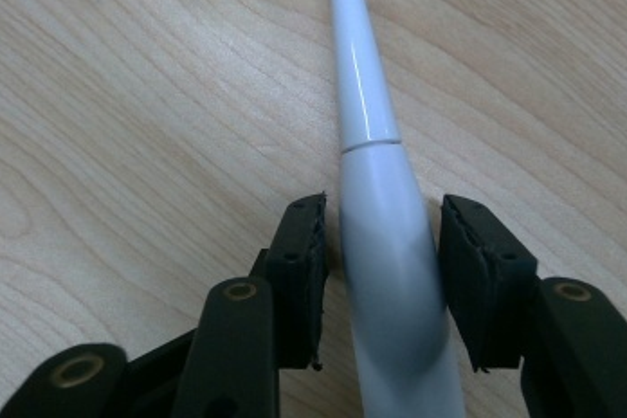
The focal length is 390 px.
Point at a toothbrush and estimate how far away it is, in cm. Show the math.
Location: (400, 327)
Endpoints: (341, 210), (419, 197)
Apparent size = √((419 - 341)² + (210 - 197)²) = 79 px
True size ≈ 1.7 cm
Depth = focal length × true size / apparent size = 390 × 1.7 / 79 = 8.4 cm
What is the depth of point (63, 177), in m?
0.111
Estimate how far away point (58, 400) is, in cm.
4.9
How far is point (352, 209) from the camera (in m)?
0.083
